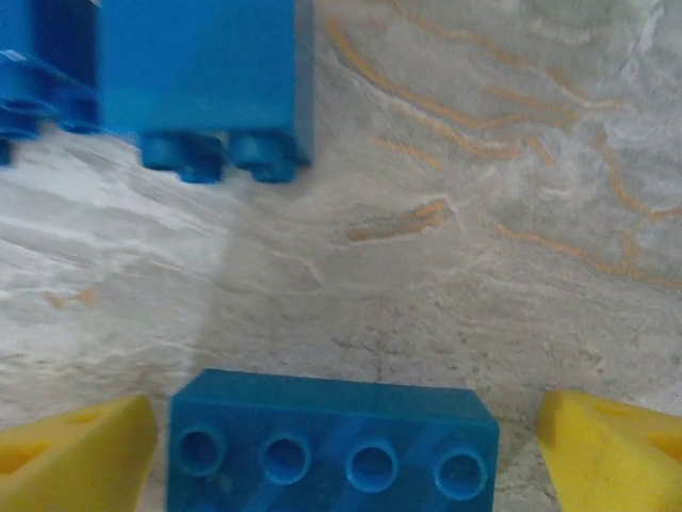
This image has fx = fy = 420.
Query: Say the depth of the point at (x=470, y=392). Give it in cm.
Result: 10 centimetres
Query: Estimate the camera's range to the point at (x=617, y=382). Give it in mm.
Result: 96 millimetres
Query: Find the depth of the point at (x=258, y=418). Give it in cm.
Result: 8 centimetres
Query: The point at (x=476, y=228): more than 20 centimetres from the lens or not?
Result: no
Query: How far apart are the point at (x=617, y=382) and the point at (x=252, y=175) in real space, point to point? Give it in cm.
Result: 10 centimetres
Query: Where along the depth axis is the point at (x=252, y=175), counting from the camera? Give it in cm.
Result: 10 centimetres
